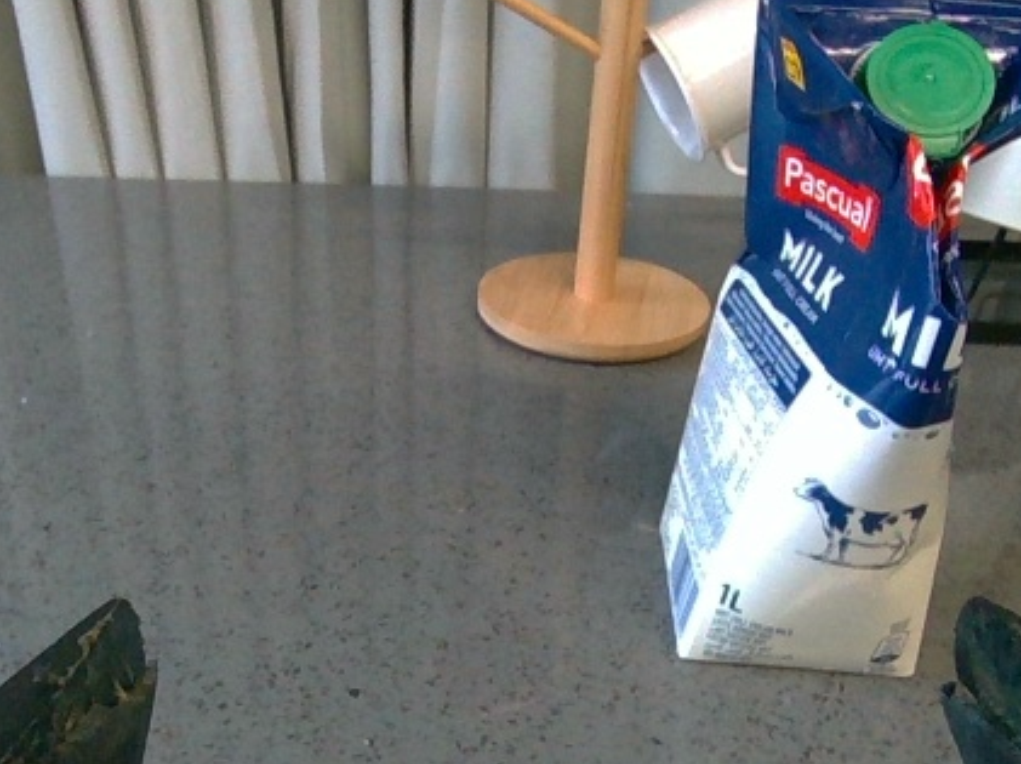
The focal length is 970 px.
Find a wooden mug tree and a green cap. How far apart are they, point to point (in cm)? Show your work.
Wooden mug tree: pixel (588, 304), depth ≈ 52.3 cm
Green cap: pixel (927, 78), depth ≈ 23.0 cm
Offset in the image plane ≈ 4.5 cm
Depth offset = 52.3 - 23.0 = 29.3 cm
Straight-line distance = √(offset in the image plane² + depth offset²) = √(4.5² + 29.3²) = 29.6 cm
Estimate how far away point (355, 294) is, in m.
0.56
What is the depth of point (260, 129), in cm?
71.6
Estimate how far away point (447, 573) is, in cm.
34.4
